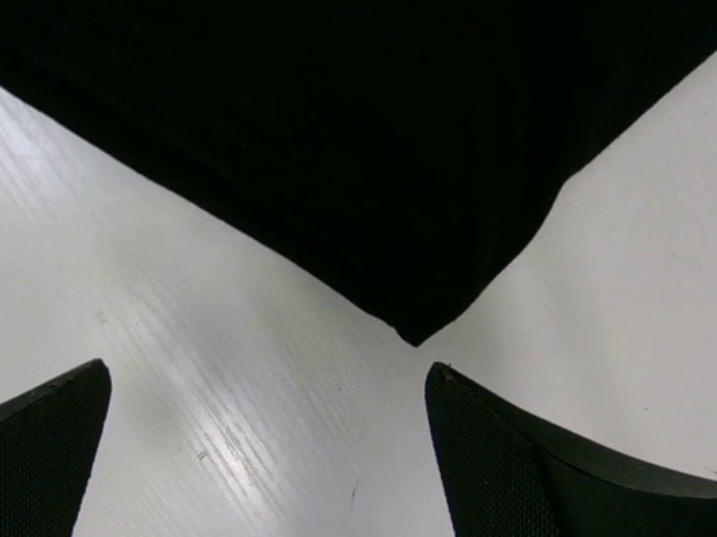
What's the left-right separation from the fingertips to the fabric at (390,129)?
1.6 in right.
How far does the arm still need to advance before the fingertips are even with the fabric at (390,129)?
Roughly 3.2 in.
